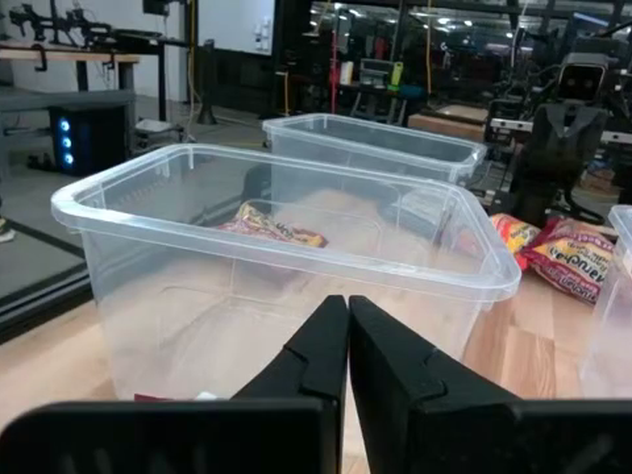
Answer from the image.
**From where this photo was taken, how far away is the spot at (199, 296)?**
The spot at (199, 296) sits about 24.0cm away.

**From where this photo was taken, how far away is the spot at (504, 269)?**
The spot at (504, 269) sits about 22.1cm away.

**From where this photo was taken, how far away is the spot at (42, 252)?**
The spot at (42, 252) sits about 202.9cm away.

**From where this photo was taken, how far away is the spot at (207, 287)?**
The spot at (207, 287) sits about 23.5cm away.

**From where this photo was taken, how far away is the spot at (117, 281)?**
The spot at (117, 281) sits about 24.4cm away.

